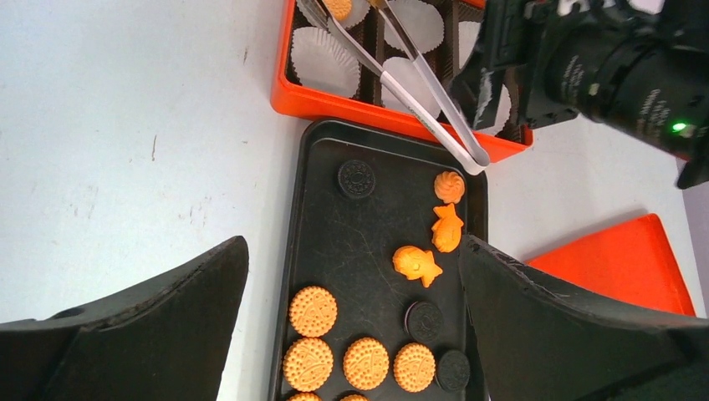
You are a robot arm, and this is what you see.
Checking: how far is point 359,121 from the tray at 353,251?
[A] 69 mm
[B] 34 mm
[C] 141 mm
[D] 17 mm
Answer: [C]
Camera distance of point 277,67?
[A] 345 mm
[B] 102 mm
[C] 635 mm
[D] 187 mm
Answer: [A]
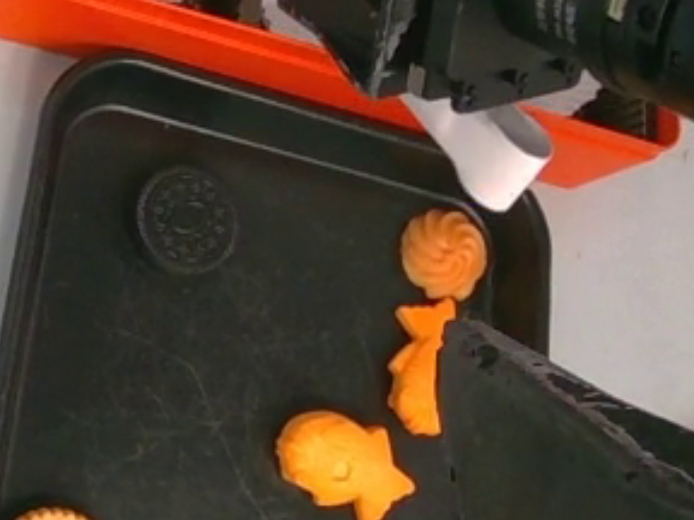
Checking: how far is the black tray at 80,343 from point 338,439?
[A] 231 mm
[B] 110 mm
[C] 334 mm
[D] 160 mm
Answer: [B]
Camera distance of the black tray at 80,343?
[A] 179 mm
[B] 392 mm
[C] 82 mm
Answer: [B]
